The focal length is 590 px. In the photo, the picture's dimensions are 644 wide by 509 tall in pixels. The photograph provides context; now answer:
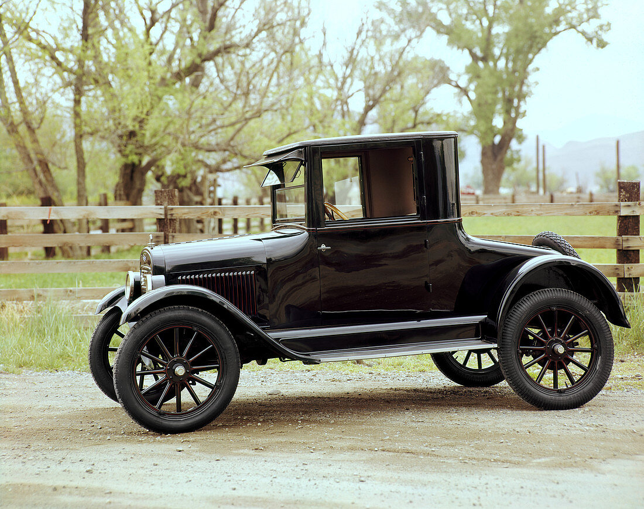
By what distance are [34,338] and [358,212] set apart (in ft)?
14.2

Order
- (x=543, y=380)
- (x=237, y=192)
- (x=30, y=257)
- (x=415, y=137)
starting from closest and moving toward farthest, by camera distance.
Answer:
(x=415, y=137), (x=543, y=380), (x=30, y=257), (x=237, y=192)

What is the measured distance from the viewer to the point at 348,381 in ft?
18.4

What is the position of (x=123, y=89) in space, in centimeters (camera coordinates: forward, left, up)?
(1612, 543, 451)

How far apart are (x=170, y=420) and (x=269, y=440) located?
676 millimetres

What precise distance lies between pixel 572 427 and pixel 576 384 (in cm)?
57

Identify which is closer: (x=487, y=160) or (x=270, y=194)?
(x=270, y=194)

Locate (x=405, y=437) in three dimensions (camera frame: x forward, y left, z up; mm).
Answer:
(3824, -542, -1185)

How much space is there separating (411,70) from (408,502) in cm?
2457

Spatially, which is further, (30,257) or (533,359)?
(30,257)

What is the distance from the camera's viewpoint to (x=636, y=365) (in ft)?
19.4

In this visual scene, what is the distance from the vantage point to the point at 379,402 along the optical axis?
4785 mm

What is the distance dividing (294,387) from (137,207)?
3774 millimetres

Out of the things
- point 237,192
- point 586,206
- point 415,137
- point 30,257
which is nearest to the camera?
point 415,137

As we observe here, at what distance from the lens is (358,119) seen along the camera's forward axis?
2480cm

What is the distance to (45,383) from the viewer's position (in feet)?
18.3

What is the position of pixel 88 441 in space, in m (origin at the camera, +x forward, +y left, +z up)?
(3.83, 1.52, -1.22)

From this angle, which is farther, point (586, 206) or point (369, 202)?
point (586, 206)

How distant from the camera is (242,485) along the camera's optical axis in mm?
3064

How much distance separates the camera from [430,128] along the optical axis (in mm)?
30281

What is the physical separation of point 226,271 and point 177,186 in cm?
1918

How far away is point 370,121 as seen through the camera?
25.8m

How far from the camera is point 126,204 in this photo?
68.9ft
